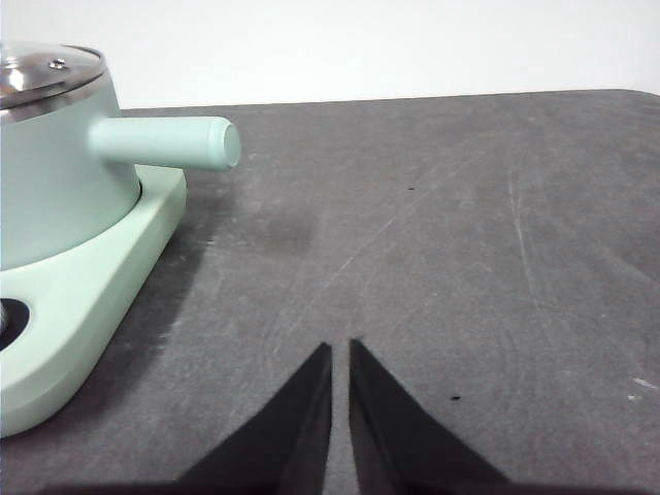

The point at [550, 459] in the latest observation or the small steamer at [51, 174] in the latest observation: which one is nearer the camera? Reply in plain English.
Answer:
The closer one is the point at [550, 459] in the latest observation.
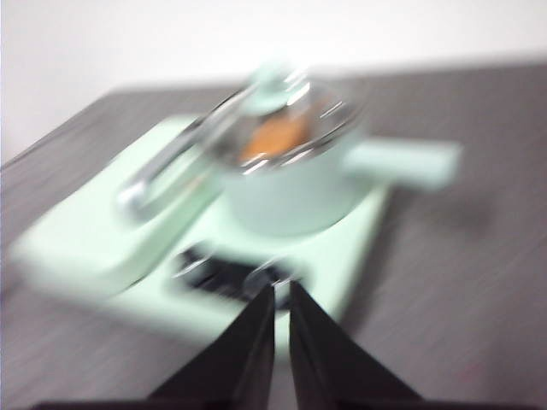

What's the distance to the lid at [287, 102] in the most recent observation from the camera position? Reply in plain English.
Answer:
341 mm.
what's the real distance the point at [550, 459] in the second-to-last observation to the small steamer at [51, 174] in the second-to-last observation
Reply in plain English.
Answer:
It's about 297 mm.
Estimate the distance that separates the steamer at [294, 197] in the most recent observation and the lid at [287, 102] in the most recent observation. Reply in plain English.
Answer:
Around 86 mm, point to point.
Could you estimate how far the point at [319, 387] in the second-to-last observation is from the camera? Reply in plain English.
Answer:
The point at [319, 387] in the second-to-last observation sits about 95 mm away.
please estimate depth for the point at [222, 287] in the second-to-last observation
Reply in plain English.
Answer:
Approximately 335 mm.
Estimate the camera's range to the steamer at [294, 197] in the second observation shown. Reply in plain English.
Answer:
331 mm or so.
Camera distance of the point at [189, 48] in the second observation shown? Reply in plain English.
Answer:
Its depth is about 859 mm.
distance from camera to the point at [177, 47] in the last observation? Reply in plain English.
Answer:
It's roughly 869 mm from the lens.
